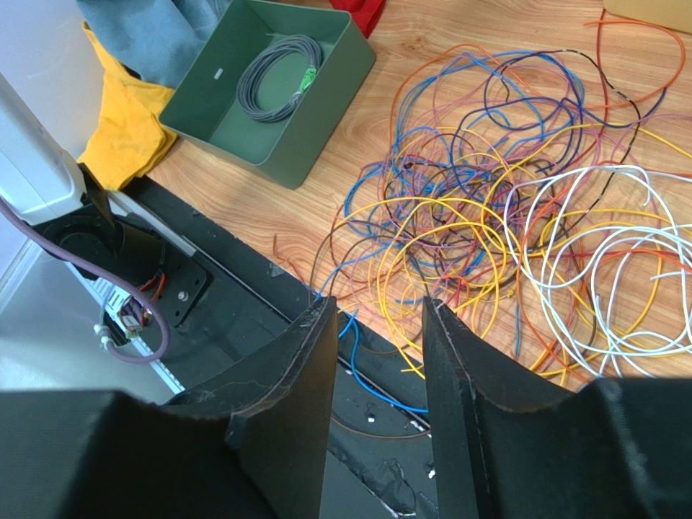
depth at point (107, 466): 3.3 centimetres
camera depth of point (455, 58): 44.9 centimetres
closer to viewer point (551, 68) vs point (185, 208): Point (551, 68)
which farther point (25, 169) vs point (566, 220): Point (25, 169)
